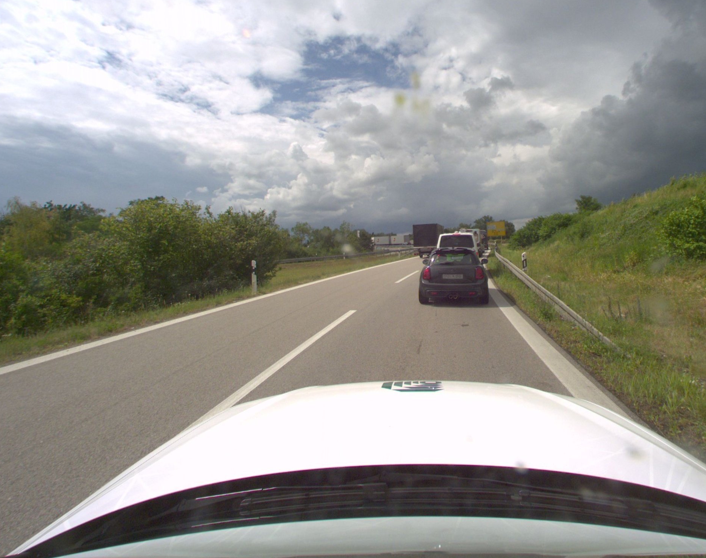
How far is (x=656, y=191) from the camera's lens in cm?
2603

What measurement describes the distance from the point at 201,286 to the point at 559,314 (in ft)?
49.0

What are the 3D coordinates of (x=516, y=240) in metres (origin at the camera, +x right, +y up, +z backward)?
(26.68, 5.97, -55.82)

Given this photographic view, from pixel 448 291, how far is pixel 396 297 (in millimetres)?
2088

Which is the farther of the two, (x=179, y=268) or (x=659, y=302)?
(x=179, y=268)

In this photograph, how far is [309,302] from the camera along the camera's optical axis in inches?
407

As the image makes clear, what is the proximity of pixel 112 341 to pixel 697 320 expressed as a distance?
1016 cm

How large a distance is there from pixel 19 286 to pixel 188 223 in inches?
235

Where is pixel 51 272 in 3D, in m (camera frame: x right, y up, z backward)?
(-9.90, 0.32, -13.97)

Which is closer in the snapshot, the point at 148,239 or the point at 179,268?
the point at 148,239

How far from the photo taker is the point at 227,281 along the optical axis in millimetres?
17152

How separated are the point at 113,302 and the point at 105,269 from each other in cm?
137

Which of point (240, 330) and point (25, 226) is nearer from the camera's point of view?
point (240, 330)

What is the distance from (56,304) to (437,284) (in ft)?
38.7

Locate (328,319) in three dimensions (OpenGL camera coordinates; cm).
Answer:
(-43, -80, -786)

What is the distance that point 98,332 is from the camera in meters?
7.54

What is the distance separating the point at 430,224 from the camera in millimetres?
33171

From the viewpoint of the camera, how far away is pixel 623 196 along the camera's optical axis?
1386 inches

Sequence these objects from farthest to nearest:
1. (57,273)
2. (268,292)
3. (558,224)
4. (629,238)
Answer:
(558,224)
(629,238)
(57,273)
(268,292)

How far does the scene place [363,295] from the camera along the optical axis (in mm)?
11162

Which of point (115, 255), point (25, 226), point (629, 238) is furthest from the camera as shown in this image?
point (25, 226)

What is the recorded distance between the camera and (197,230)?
16793mm

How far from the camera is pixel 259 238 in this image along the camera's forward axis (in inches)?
894
